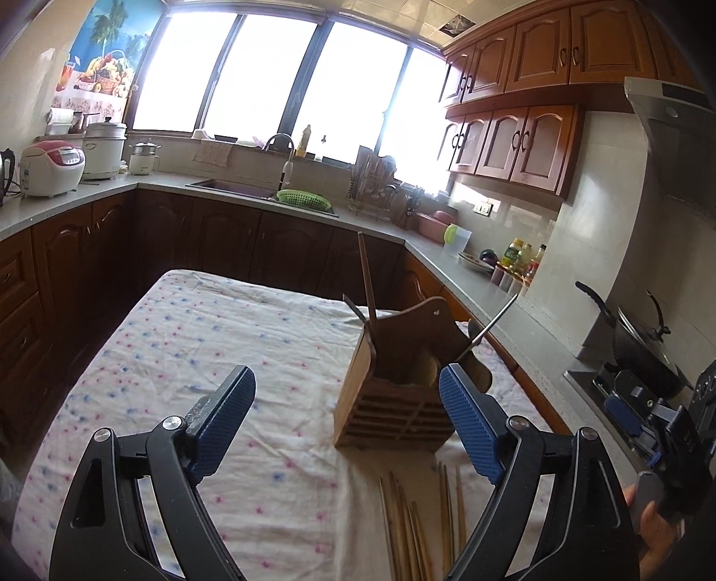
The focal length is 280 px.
What's the depth to the point at [317, 280] (feet)? A rough figure will do. Use a full sentence.
The camera's distance to the point at [317, 280] comes out to 5 feet.

For the point at [221, 171] and the point at [279, 423], which is farther from the camera? Use a full sentence.
Between the point at [279, 423] and the point at [221, 171], the one that lies farther from the camera is the point at [221, 171].

Distance of the point at [311, 188] from camera < 10 feet?
yes

How far do you reckon the point at [279, 423] is from the point at [221, 171] (feet)? A rough figure will do. Use a full sentence.
Measured point to point, the point at [279, 423] and the point at [221, 171] are 6 feet apart.

Can you see whether the point at [337, 310] or the point at [479, 369] is farther from the camera? Use a full sentence.
Of the point at [337, 310] and the point at [479, 369], the more distant from the viewpoint is the point at [337, 310].

How far away from the viewer does the point at [419, 100] sit (feet)? A rough figure will do. Use a full sentence.
From the lens, the point at [419, 100] is about 5 feet away.

Estimate how far the point at [337, 310] lies from the point at [479, 369] in the physical scene. (Unit: feet) A rough figure will do. Use a full sentence.
The point at [479, 369] and the point at [337, 310] are 1 foot apart.

